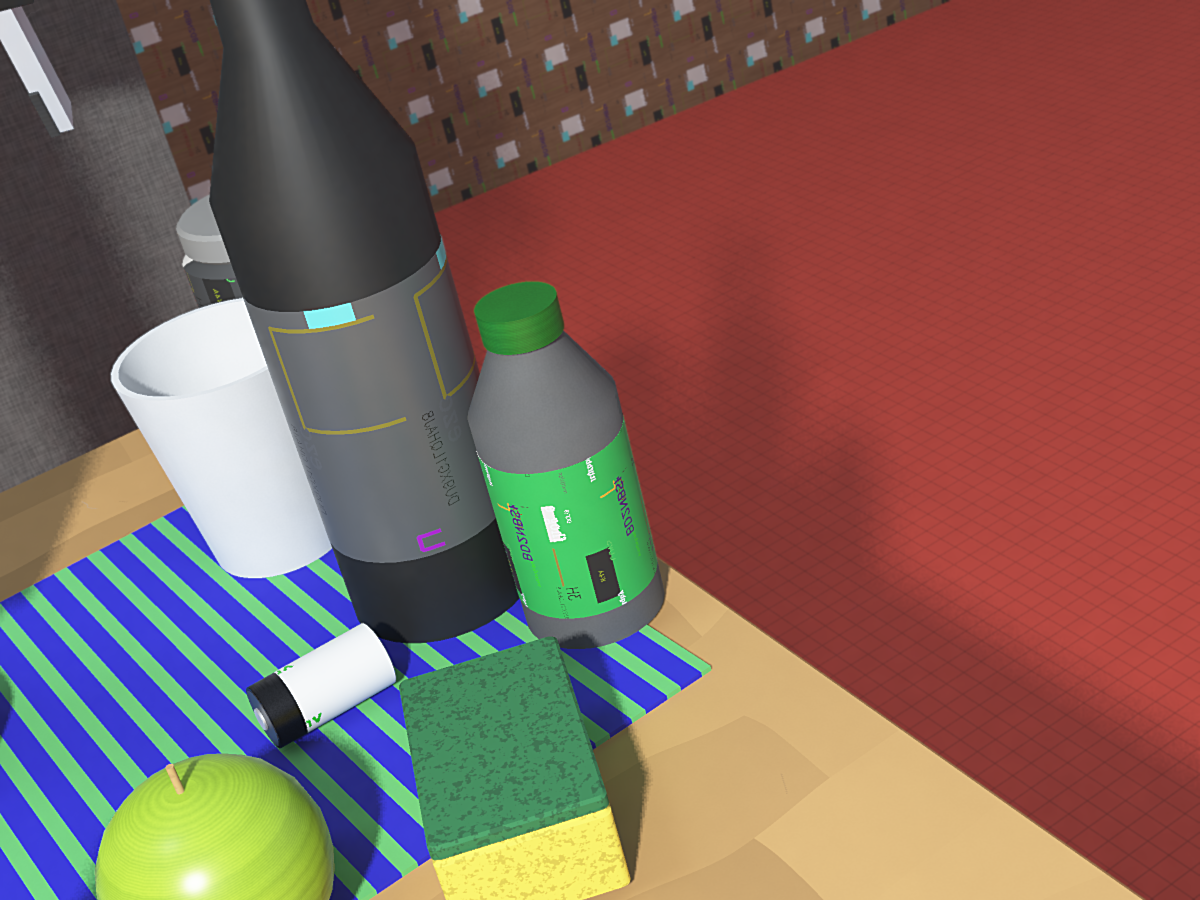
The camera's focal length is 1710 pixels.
What's the depth to the sponge at (510, 780), in mm?
Answer: 537
The battery at (321, 685) is how far from the camera, in mm?
Answer: 633
What distance is there between the surface at (453, 229) and the cup at (223, 439), in mm?
Answer: 2713
What is the depth value of the cup at (223, 439), in mm?
Answer: 694
